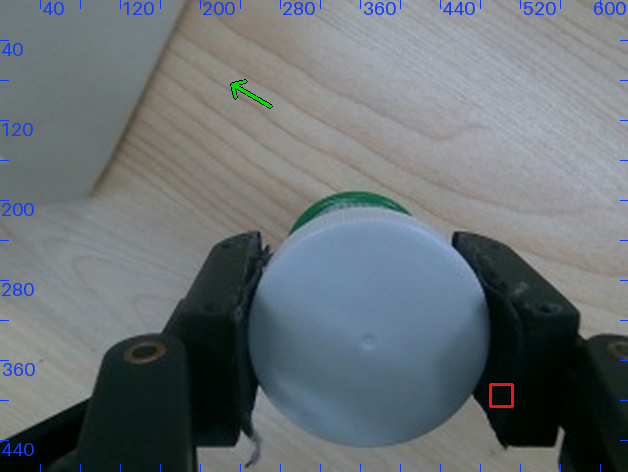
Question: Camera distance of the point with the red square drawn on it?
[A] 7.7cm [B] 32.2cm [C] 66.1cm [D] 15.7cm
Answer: [A] 7.7cm

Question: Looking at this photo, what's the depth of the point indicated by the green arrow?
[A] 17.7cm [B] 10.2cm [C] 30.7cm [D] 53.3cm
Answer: [A] 17.7cm

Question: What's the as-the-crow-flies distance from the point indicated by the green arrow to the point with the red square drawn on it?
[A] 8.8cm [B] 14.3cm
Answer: [B] 14.3cm

